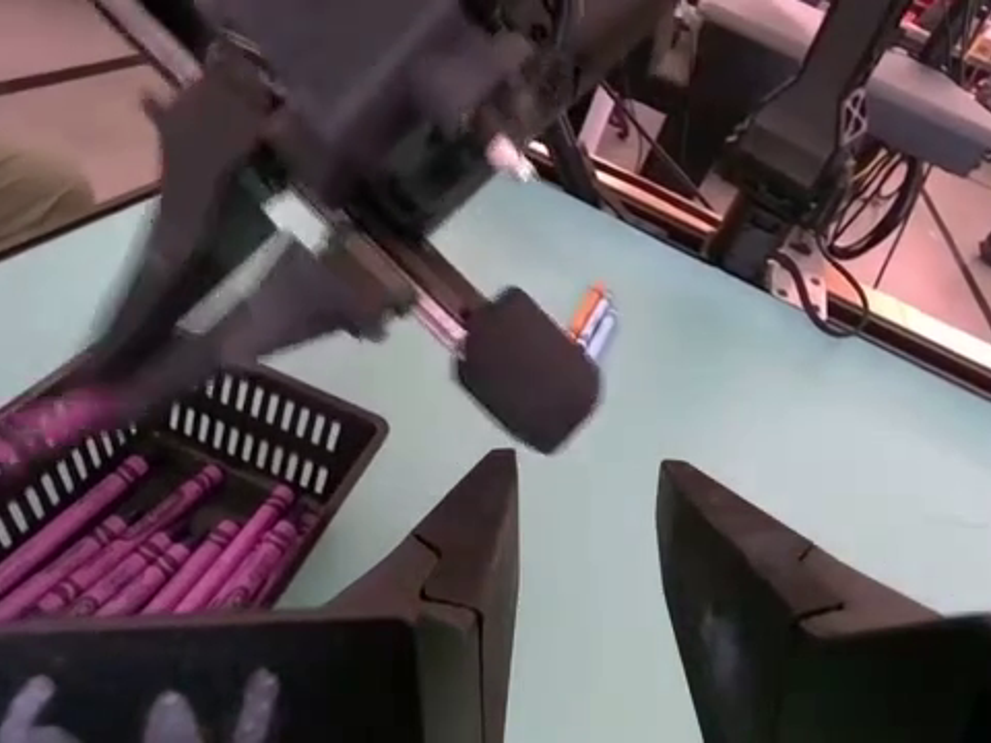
[request] how far ahead along the gripper direction is the thin purple crayon at pixel [219, 537]
Tell me briefly.
[reply] 124 millimetres forward.
[request] how far ahead along the gripper direction is the purple paper-wrapped crayon at pixel [40, 547]
Tell me briefly.
[reply] 100 millimetres forward.
[request] Measure the sideways offset of the purple paper-wrapped crayon at pixel [40, 547] from the jaws. Tell me briefly.
[reply] Approximately 183 millimetres left.
[request] Is the thin purple crayon at pixel [219, 537] leftward or rightward of the gripper? Tell me briefly.
[reply] Left.
